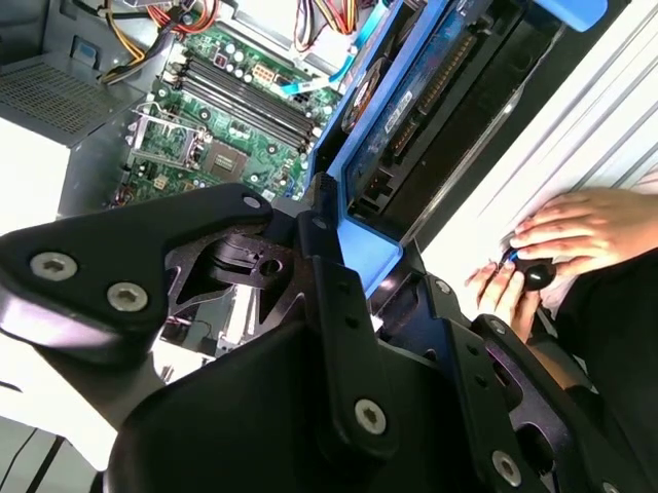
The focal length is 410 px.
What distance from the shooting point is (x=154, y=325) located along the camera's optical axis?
0.215 feet

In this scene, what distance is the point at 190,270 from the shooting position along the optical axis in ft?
0.318

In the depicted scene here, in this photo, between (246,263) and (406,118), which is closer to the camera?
(246,263)

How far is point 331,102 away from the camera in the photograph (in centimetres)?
40.3

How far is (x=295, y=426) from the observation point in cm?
6.5

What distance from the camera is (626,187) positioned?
479 millimetres

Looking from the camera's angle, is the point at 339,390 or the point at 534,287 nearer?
the point at 339,390

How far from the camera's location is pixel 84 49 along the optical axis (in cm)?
38.2

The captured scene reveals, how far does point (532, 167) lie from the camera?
0.465 meters

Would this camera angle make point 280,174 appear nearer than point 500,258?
Yes

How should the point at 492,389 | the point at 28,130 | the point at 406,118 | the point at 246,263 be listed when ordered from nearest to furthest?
1. the point at 492,389
2. the point at 246,263
3. the point at 406,118
4. the point at 28,130

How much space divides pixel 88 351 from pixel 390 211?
103mm

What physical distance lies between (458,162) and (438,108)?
0.063 feet

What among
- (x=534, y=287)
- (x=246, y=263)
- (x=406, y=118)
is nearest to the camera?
(x=246, y=263)

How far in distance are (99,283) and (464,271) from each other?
0.530 m

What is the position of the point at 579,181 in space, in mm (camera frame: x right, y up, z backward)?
(296, 74, -474)

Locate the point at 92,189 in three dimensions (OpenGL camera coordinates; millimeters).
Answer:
(-215, 50, -368)

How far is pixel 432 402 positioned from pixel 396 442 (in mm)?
23

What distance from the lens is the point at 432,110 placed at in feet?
0.422

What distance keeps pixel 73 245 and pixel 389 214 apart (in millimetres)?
99

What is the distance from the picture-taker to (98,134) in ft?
1.054

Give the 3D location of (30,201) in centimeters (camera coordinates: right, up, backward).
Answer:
(-22.3, 3.2, -30.2)

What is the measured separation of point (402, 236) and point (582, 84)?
39.4cm
